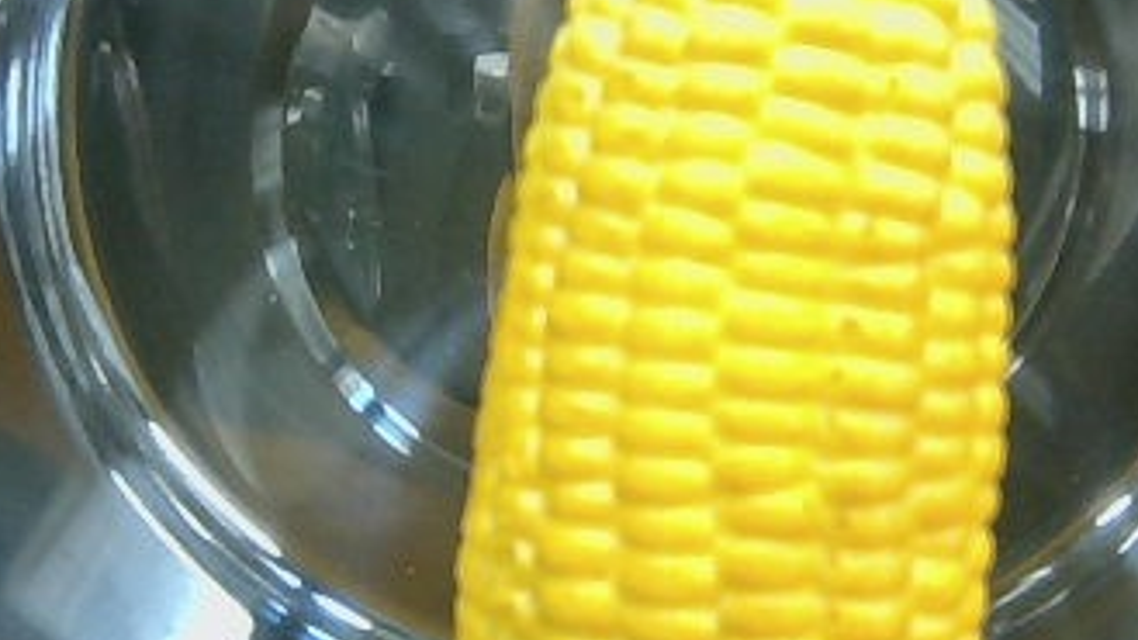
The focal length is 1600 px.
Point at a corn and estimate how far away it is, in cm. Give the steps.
Location: (735, 492)
Edges: (500, 302), (1005, 360)
Size in the image = sqrt((1005 - 500)**2 + (360 - 302)**2) = 508 px
Actual size ~ 4.3 cm
Distance from the camera = focal length * actual size / size in the image = 1600 * 4.3 / 508 = 13.5 cm
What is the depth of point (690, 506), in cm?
13.0
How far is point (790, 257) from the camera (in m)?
0.128
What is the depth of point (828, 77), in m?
0.126
